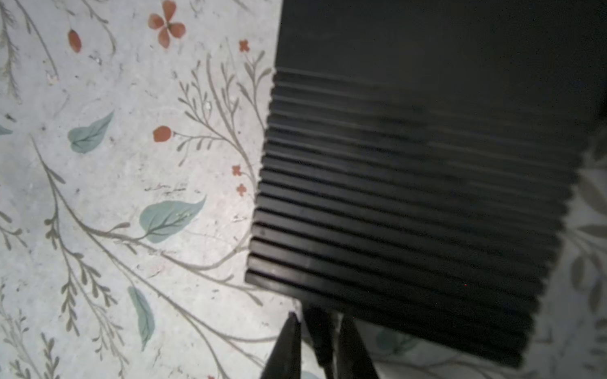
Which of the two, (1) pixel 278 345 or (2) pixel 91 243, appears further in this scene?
(2) pixel 91 243

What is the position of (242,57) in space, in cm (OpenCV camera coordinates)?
(-2.0, -4.1, 9.1)

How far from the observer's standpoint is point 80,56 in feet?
0.36

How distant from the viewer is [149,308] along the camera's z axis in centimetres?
12.1

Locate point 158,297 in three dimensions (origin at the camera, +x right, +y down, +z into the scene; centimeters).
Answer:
(-5.9, 4.1, 11.8)

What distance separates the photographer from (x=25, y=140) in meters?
0.12

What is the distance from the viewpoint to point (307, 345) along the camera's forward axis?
103 millimetres

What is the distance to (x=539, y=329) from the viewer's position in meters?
0.08

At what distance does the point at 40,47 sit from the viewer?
114 mm

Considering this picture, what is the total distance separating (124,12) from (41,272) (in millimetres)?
116

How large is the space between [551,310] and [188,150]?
0.413 ft

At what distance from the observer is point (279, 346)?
8.0cm

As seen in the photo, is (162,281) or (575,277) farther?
(162,281)

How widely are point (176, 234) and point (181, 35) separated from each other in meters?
0.07

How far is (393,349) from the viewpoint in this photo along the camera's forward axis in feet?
0.31

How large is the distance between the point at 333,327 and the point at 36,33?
6.15 inches

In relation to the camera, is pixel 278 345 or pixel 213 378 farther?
pixel 213 378
